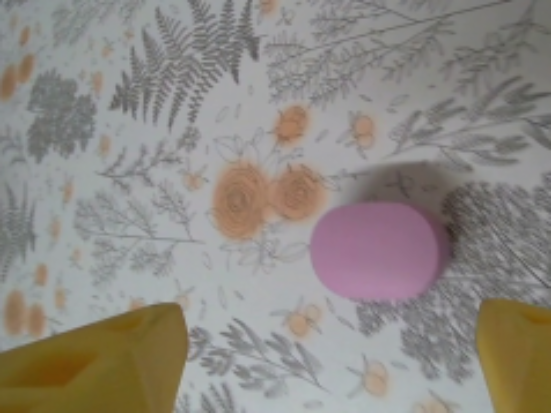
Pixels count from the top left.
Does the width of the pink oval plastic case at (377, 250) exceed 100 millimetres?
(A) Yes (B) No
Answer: (B)
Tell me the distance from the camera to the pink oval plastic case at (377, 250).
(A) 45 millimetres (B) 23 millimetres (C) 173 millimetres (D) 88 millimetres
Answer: (C)
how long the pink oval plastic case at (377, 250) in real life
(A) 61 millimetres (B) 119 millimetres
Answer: (A)
